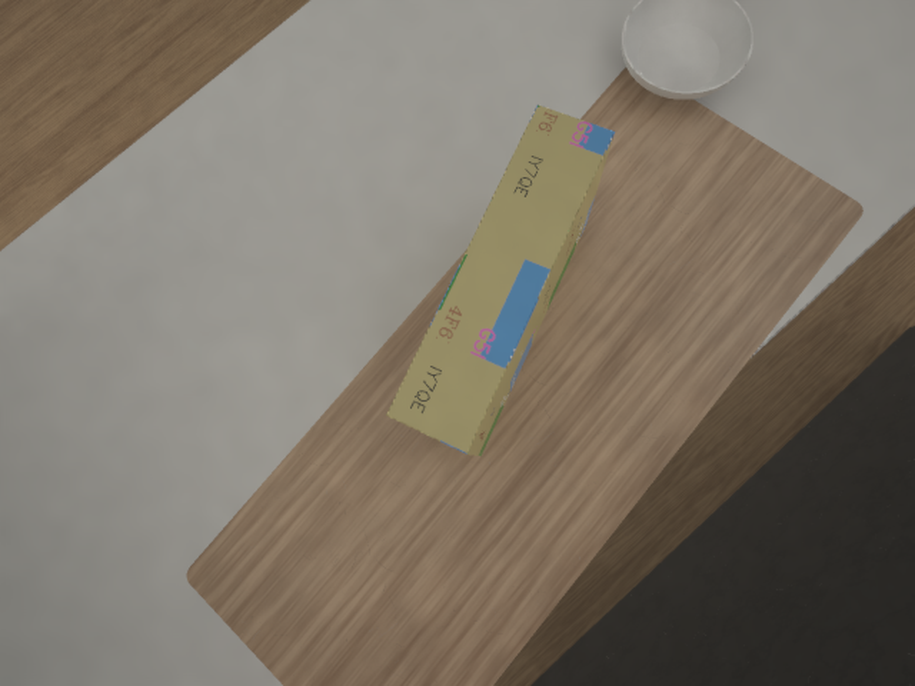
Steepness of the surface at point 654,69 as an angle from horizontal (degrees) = 0°
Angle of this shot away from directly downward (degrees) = 13°
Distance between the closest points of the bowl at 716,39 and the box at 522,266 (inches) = 5.6 inches
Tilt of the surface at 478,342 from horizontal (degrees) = 0°
